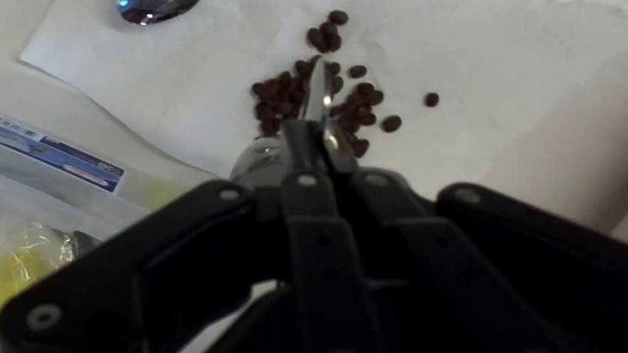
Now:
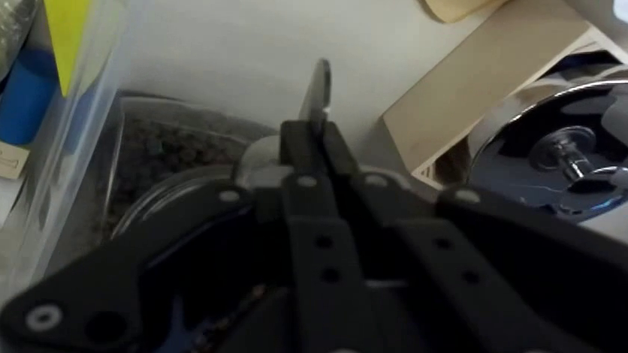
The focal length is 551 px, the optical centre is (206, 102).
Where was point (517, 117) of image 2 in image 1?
out of view
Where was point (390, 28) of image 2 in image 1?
hidden
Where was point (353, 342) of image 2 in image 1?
on the gripper
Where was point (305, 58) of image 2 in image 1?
hidden
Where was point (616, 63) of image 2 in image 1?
out of view
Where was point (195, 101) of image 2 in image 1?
out of view
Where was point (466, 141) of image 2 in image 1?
out of view
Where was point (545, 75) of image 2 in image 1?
out of view
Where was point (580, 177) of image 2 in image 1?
out of view
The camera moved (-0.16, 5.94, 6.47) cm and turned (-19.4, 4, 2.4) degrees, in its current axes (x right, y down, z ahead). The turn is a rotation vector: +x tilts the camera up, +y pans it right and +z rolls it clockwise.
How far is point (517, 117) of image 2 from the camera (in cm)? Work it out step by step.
Same point in image 1: out of view, so can't triangulate
Depth ≈ 31.2 cm
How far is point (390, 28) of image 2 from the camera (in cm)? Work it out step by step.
Same point in image 1: hidden, so can't triangulate
Depth ≈ 35.9 cm
